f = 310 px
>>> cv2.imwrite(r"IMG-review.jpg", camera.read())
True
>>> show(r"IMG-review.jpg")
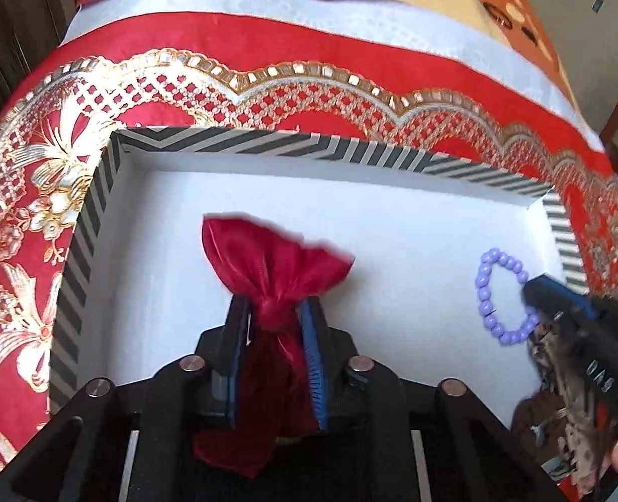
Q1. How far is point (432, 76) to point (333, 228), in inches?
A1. From point (432, 76) to point (333, 228) it is 6.0 inches.

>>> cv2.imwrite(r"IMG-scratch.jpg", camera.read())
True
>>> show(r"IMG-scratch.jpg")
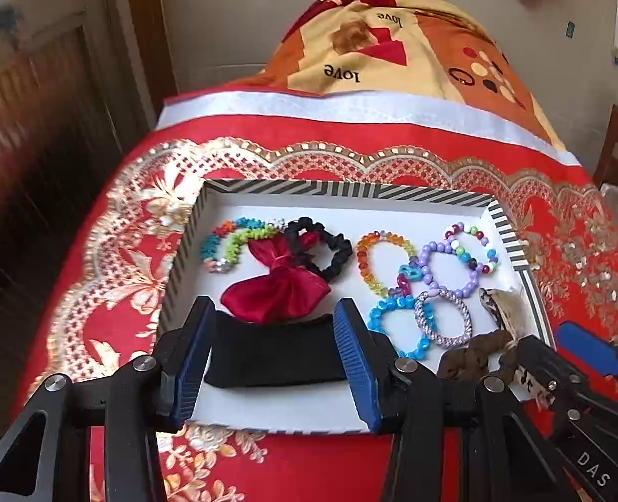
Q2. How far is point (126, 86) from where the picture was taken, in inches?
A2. The camera's distance to point (126, 86) comes out to 19.3 inches.

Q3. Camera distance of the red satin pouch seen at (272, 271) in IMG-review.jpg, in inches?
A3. The camera sees the red satin pouch seen at (272, 271) in IMG-review.jpg at a depth of 5.0 inches.

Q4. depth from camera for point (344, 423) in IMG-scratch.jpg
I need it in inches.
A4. Judging by eye, point (344, 423) in IMG-scratch.jpg is 7.9 inches from the camera.

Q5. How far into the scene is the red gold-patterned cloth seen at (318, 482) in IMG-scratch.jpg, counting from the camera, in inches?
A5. From the lens, the red gold-patterned cloth seen at (318, 482) in IMG-scratch.jpg is about 6.8 inches away.

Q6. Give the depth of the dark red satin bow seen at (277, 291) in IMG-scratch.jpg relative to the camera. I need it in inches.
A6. The dark red satin bow seen at (277, 291) in IMG-scratch.jpg has a depth from the camera of 9.3 inches.

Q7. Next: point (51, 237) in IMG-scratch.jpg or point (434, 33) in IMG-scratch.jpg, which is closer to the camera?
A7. Weighing point (51, 237) in IMG-scratch.jpg against point (434, 33) in IMG-scratch.jpg for camera distance, the nearer is point (51, 237) in IMG-scratch.jpg.

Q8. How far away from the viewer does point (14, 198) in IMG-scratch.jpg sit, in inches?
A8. Judging by eye, point (14, 198) in IMG-scratch.jpg is 10.4 inches from the camera.

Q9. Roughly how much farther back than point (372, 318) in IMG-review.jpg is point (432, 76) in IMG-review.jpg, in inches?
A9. The depth offset of point (432, 76) in IMG-review.jpg relative to point (372, 318) in IMG-review.jpg is 1.8 inches.

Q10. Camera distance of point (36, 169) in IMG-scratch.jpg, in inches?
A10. The estimated depth of point (36, 169) in IMG-scratch.jpg from the camera is 11.8 inches.

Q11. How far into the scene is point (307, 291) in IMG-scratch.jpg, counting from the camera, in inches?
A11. The camera sees point (307, 291) in IMG-scratch.jpg at a depth of 9.2 inches.

